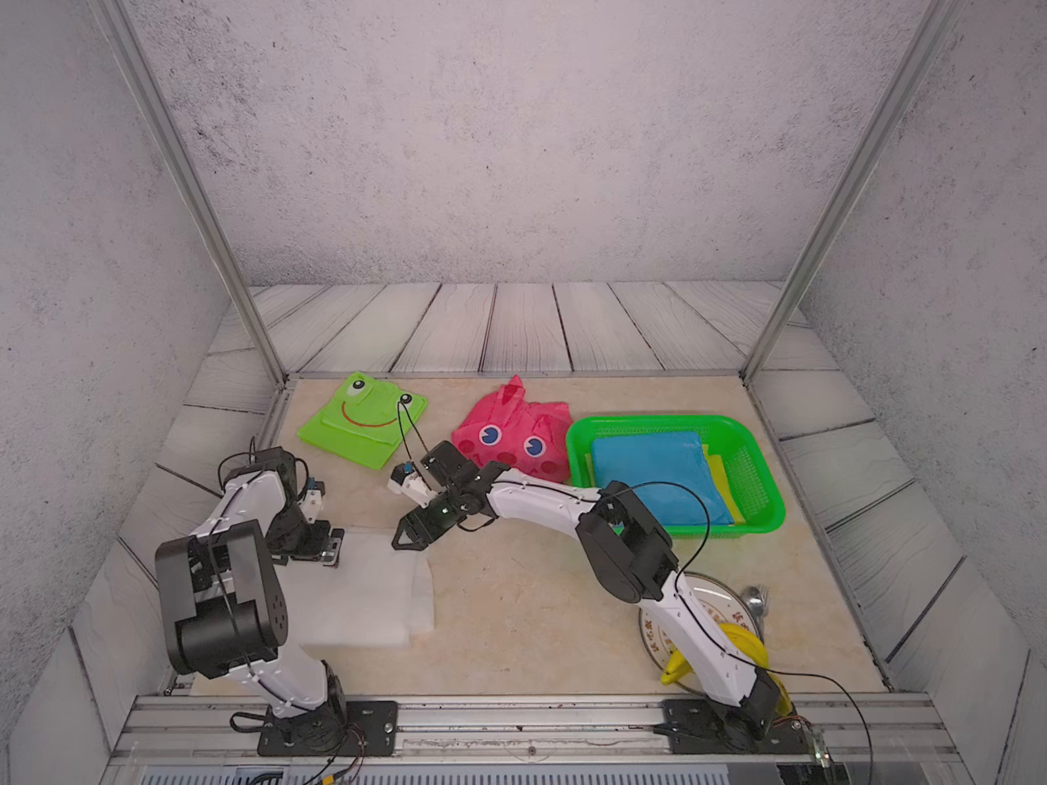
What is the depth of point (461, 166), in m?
0.895
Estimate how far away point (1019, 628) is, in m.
0.643
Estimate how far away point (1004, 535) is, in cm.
65.9
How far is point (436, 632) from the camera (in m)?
0.841
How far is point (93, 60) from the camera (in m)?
0.699
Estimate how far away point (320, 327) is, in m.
1.168
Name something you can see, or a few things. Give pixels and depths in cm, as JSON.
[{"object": "aluminium front rail", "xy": [444, 738], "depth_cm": 73.9}]
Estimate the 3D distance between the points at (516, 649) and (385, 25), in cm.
99.4
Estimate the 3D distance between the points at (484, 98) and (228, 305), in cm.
66.6
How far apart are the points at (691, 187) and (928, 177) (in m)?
0.342
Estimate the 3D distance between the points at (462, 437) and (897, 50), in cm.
97.1
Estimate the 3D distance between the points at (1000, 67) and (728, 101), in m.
0.327
